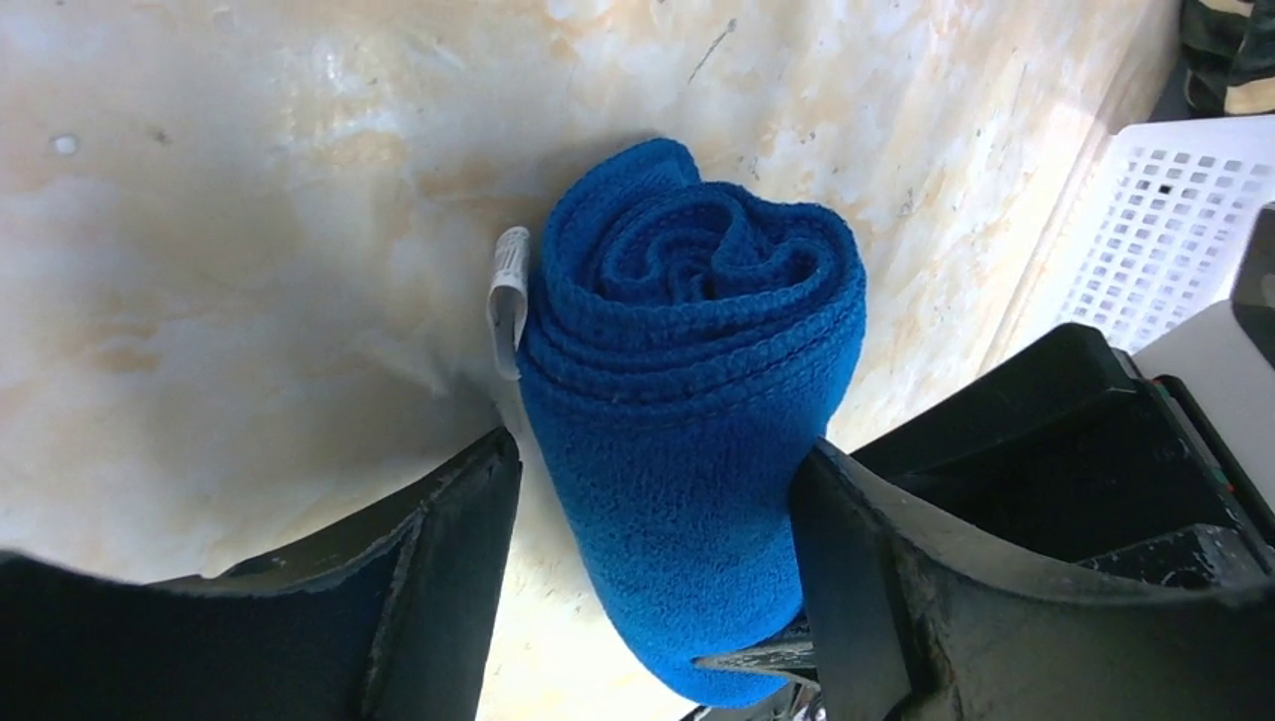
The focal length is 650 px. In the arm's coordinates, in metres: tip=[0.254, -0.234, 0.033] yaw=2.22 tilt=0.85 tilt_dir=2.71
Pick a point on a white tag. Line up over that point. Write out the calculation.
White tag: at (507, 296)
Going straight down, the gripper lands at: (577, 402)
Error right in the picture ≈ -0.026 m
Error up in the picture ≈ 0.041 m
Picture right, in the arm's axes = (cos(yaw), sin(yaw)) = (cos(2.22), sin(2.22)) = (-0.605, 0.797)
Picture up, in the arm's axes = (-sin(yaw), cos(yaw)) = (-0.797, -0.605)
Move = error right * picture right + error up * picture up = -0.026 * (-0.605, 0.797) + 0.041 * (-0.797, -0.605) = (-0.017, -0.046) m
Goal = tip + move = (0.254, -0.234) + (-0.017, -0.046) = (0.237, -0.280) m
Distance to move = sqrt((-0.017)^2 + (-0.046)^2) = 0.049 m
Lined up before moving (within 0.02 m)? 0.049 >= 0.02, so no
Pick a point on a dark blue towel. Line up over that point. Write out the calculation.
Dark blue towel: at (687, 356)
Going straight down, the gripper lands at: (577, 402)
Error right in the picture ≈ -0.013 m (measured parallel to the ground, though from here the point appears right of the landing spot)
Error up in the picture ≈ 0.036 m
Picture right, in the arm's axes = (cos(yaw), sin(yaw)) = (cos(2.22), sin(2.22)) = (-0.605, 0.797)
Picture up, in the arm's axes = (-sin(yaw), cos(yaw)) = (-0.797, -0.605)
Move = error right * picture right + error up * picture up = -0.013 * (-0.605, 0.797) + 0.036 * (-0.797, -0.605) = (-0.021, -0.032) m
Goal = tip + move = (0.254, -0.234) + (-0.021, -0.032) = (0.233, -0.266) m
Distance to move = sqrt((-0.021)^2 + (-0.032)^2) = 0.038 m
Lined up before moving (within 0.02 m)? 0.038 >= 0.02, so no
